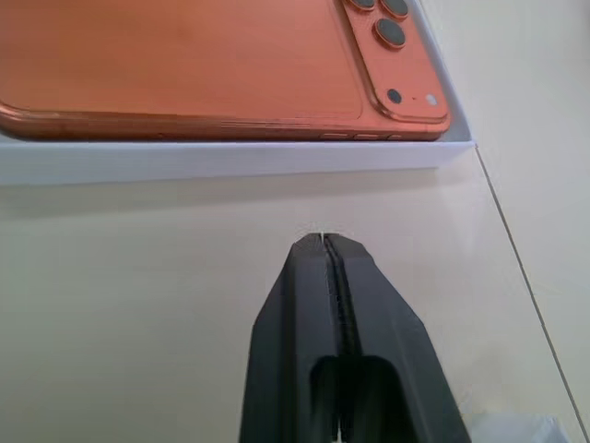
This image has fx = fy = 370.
Is it the spot at <415, 29> or the box wall at <230, 161> that's farther from the camera? If it isn't there, say "missing".
Answer: the spot at <415, 29>
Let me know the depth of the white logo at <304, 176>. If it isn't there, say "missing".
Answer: missing
How far do you reckon the spot at <442, 80> is from the spot at <319, 116>?
Answer: 93 millimeters
